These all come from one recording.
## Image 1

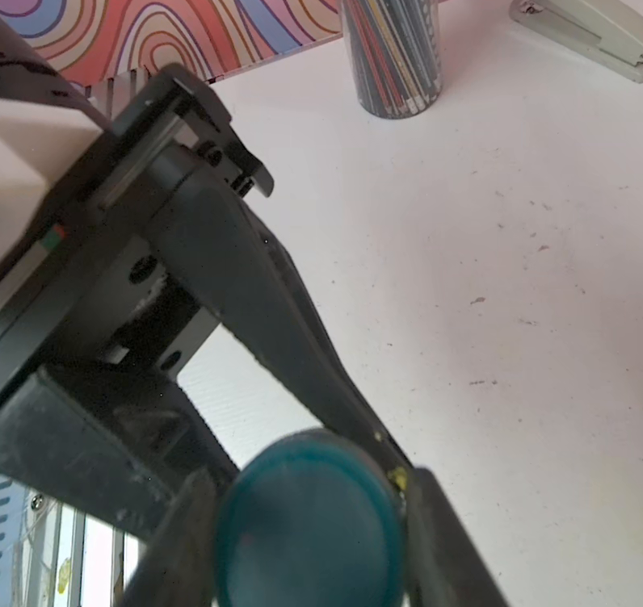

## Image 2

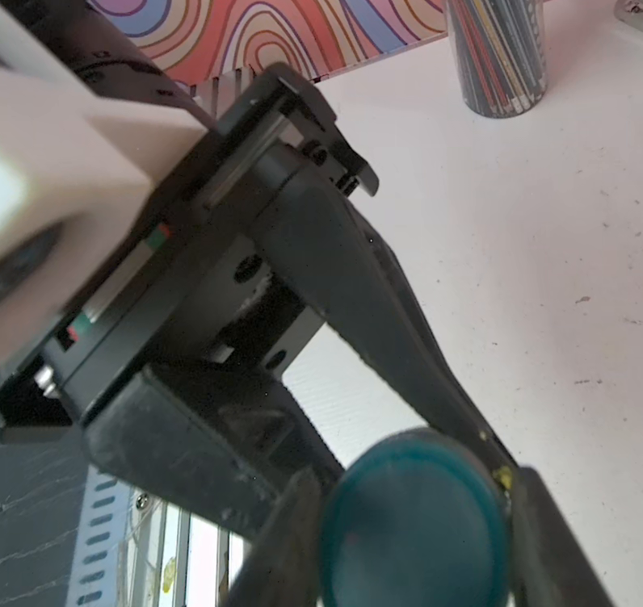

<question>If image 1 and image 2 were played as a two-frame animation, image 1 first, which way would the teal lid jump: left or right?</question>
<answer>Right.</answer>
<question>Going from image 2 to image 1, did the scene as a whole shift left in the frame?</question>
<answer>Yes.</answer>
